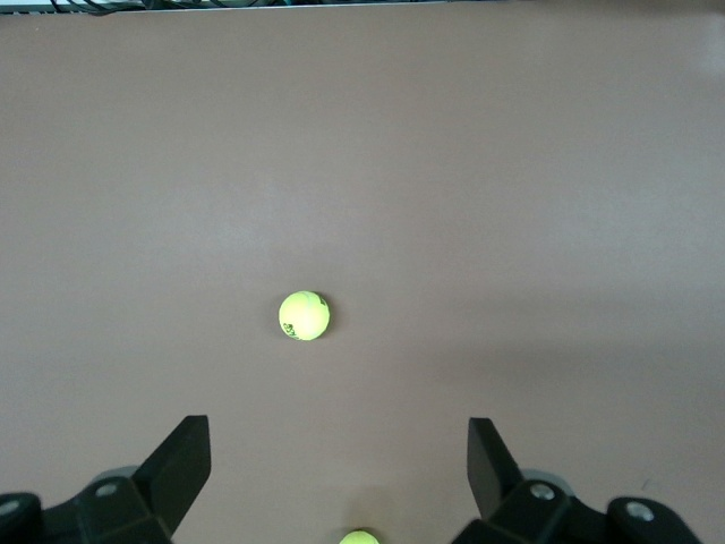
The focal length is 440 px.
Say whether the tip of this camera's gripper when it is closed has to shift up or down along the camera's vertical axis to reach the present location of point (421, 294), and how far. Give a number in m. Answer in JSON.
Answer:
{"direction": "up", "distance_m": 0.037}

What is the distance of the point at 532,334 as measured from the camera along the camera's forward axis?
2.059 feet

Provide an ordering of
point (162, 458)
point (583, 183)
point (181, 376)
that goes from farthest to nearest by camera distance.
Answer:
point (181, 376) > point (583, 183) > point (162, 458)

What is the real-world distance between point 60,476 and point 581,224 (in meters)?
0.87

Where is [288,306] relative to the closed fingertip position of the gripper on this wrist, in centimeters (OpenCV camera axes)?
(-9.4, -2.2, 42.6)

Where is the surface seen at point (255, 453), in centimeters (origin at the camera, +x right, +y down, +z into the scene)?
(-16.7, 26.7, 65.9)

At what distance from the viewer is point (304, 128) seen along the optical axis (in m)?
0.63

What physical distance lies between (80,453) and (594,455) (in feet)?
2.54

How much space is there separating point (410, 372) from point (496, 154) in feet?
1.09

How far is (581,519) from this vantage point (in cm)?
10.2

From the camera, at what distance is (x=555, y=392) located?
630 millimetres

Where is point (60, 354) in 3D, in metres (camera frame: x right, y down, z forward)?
(-0.467, 0.118, 0.664)

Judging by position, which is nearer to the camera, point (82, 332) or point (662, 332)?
point (662, 332)

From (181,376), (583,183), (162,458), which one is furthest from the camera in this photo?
(181,376)

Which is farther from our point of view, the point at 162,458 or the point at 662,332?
the point at 662,332

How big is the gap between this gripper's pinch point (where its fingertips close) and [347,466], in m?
0.54

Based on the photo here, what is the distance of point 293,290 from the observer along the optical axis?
0.64 meters

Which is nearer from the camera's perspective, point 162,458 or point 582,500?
point 162,458

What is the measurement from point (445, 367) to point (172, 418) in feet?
1.37

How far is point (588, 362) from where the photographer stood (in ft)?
2.05

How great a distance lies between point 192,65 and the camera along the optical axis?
0.63 m

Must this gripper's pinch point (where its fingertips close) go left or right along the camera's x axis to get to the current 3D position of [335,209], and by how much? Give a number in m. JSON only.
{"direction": "left", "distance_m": 0.033}

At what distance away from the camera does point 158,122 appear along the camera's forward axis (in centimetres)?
63.8

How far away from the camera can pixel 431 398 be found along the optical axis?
64.0 cm

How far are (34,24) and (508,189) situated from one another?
0.73 metres

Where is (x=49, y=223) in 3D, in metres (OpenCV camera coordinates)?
(-0.476, -0.080, 0.654)

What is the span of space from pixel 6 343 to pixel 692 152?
1044 millimetres
